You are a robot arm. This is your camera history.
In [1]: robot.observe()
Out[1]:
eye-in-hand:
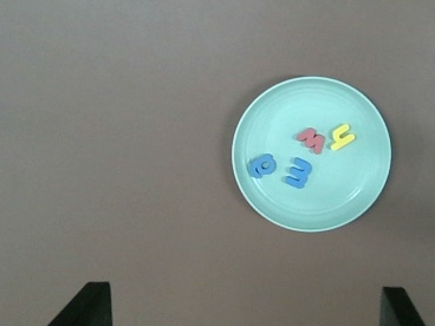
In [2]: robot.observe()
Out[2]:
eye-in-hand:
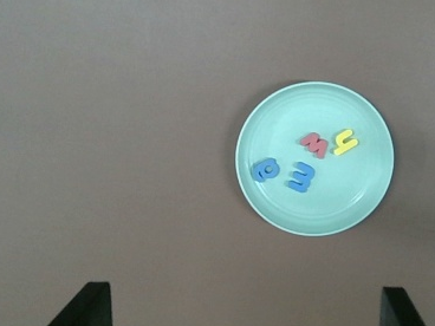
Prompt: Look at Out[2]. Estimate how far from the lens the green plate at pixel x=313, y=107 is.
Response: About 22.6 inches.

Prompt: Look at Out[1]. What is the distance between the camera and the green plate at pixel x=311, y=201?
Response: About 23.5 inches.

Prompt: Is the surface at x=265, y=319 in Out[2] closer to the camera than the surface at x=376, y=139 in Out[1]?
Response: No.

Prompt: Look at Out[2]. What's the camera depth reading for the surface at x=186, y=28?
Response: About 22.9 inches.

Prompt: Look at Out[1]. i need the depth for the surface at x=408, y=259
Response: About 23.8 inches.

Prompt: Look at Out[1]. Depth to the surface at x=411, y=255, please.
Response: About 23.7 inches.

